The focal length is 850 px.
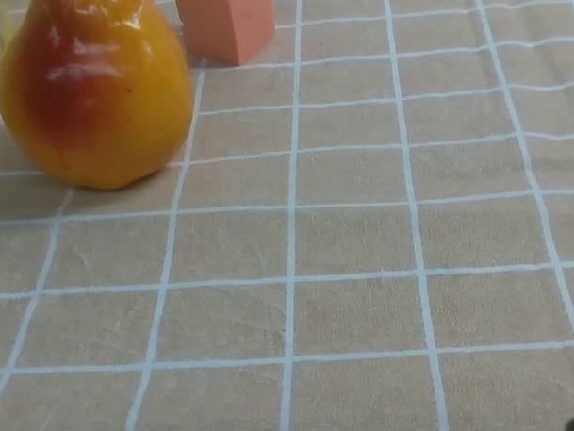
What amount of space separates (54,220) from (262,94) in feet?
0.399

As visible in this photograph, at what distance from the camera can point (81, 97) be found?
318mm

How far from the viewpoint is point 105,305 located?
0.315 m

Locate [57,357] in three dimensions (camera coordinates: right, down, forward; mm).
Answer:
(-81, 50, 297)

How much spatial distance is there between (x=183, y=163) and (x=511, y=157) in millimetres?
141

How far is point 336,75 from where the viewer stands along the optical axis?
425 millimetres

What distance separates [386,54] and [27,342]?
23.3 cm

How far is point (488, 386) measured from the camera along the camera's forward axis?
0.884ft

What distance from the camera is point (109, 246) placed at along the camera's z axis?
1.118 feet

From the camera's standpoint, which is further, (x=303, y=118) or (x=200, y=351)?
(x=303, y=118)

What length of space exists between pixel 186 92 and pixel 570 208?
0.159 m

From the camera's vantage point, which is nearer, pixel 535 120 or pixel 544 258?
pixel 544 258

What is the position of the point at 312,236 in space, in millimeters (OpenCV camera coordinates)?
(10, 8, 335)

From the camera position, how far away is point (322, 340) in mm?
291

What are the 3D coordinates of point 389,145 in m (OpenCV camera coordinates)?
(0.045, -0.030, 0.375)

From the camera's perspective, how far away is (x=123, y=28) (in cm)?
32.0

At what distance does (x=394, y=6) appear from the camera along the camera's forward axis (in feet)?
1.560

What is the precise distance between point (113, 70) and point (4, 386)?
0.120 m

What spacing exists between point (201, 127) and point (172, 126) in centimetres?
5.5

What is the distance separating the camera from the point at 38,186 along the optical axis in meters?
0.376

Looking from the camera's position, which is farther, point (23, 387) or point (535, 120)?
point (535, 120)
